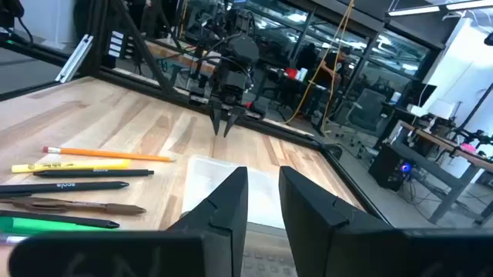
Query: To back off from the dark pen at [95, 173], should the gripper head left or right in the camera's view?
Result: right
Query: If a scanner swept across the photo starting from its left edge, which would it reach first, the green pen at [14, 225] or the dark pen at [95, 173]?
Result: the green pen
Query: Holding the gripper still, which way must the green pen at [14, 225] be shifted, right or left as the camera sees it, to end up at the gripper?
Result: right
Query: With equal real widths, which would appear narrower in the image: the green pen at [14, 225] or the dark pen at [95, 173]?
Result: the dark pen
